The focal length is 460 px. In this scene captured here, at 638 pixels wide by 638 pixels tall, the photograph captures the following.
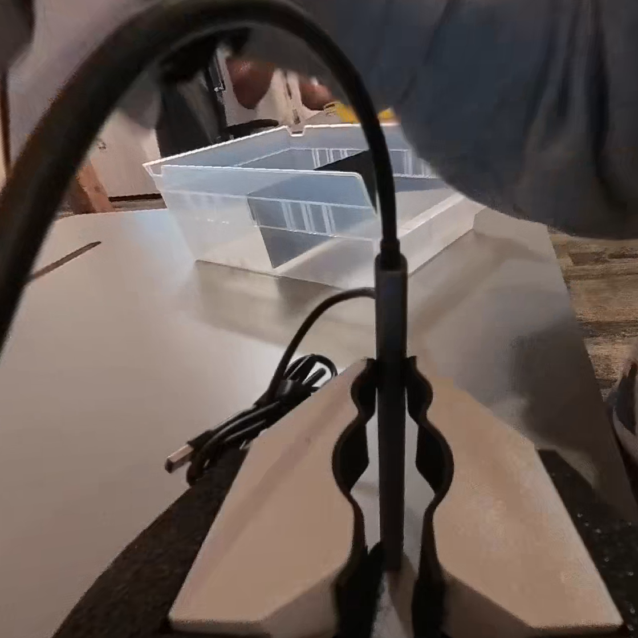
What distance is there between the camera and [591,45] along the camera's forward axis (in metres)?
0.247

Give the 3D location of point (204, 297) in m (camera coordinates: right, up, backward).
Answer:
(-0.104, 0.012, -0.480)

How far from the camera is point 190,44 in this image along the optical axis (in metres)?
0.195

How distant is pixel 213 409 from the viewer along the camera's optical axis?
30.5 centimetres

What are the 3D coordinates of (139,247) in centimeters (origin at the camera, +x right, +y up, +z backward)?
(-22.0, 7.7, -66.5)

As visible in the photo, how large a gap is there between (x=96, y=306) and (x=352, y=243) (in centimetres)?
26.9

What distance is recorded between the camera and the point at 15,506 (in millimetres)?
259

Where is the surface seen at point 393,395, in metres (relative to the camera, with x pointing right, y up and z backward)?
(0.023, -0.024, -0.134)

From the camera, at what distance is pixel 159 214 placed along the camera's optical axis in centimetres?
82.3

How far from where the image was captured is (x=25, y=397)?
366mm

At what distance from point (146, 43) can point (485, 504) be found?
0.081 meters

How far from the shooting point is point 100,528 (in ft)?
0.760

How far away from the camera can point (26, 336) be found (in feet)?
1.531

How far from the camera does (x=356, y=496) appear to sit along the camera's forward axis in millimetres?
213
